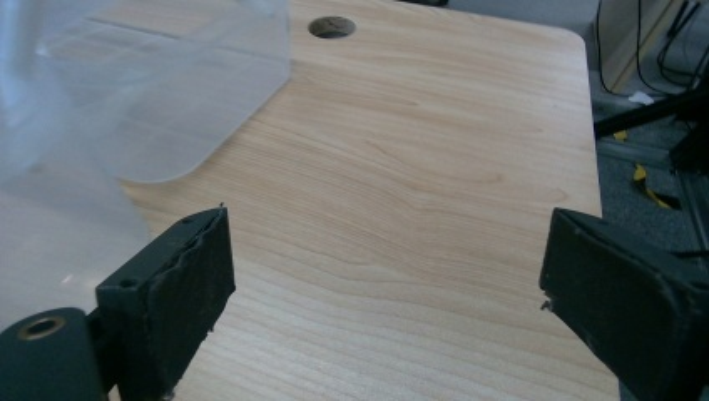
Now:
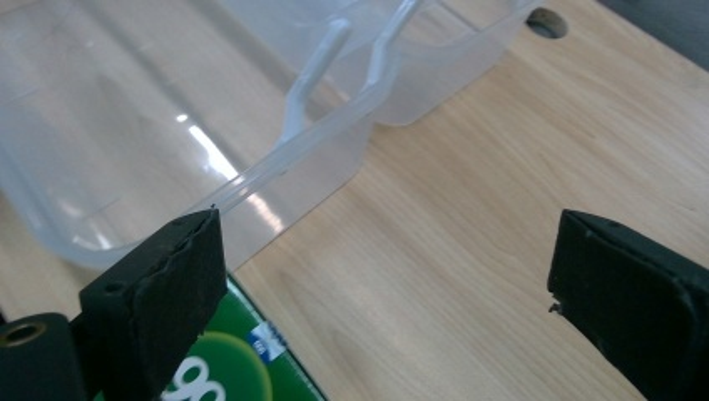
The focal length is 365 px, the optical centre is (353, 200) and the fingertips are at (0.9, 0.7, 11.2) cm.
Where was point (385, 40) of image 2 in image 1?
[6, 63]
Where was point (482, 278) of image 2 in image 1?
[344, 310]
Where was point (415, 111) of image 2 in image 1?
[197, 152]
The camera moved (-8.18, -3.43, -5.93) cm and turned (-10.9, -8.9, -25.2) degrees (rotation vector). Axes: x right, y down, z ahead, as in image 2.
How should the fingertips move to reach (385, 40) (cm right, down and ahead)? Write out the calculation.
Match in image 1: (6, 63)
Lens distortion: small
Without the rotation = (6, 63) rotated by (10.9, 8.9, 25.2) degrees = (167, -130)
Shift in x = 167 − 385 = -218 px
Pixels from centre = 167 − 353 = -186 px
Depth = (focal length × move right − pixels from centre × move ahead) ÷ shift = (365 × (-8.18) − (-186) × (-5.93)) ÷ (-218) = (-2985.7 − 1102.98) ÷ (-218) = -4088.68 ÷ (-218) = 18.8 cm
Right of the camera = (x − centre x) × depth ÷ focal length = (385 − 353) × 18.8 ÷ 365 = 1.6 cm
Down from the camera = (y − centre y) × depth ÷ focal length = (40 − 200) × 18.8 ÷ 365 = -8.2 cm
From the fingertips = (right, down, depth) − fingertips = (1.6, -8.2, 18.8) − (0.9, 0.7, 11.2) = (0.7, -8.9, 7.6) cm
Between the fingers? no
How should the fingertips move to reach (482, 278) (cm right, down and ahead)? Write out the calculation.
Match in image 1: (344, 310)
Lens distortion: small
Without the rotation = (344, 310) rotated by (10.9, 8.9, 25.2) degrees = (369, 238)
Shift in x = 369 − 482 = -113 px
Pixels from centre = 369 − 353 = 16 px
Depth = (focal length × move right − pixels from centre × move ahead) ÷ shift = (365 × (-8.18) − 16 × (-5.93)) ÷ (-113) = (-2985.7 − (-94.88)) ÷ (-113) = -2890.82 ÷ (-113) = 25.6 cm
Right of the camera = (x − centre x) × depth ÷ focal length = (482 − 353) × 25.6 ÷ 365 = 9.0 cm
Down from the camera = (y − centre y) × depth ÷ focal length = (278 − 200) × 25.6 ÷ 365 = 5.5 cm
From the fingertips = (right, down, depth) − fingertips = (9.0, 5.5, 25.6) − (0.9, 0.7, 11.2) = (8.1, 4.8, 14.4) cm
Between the fingers? no
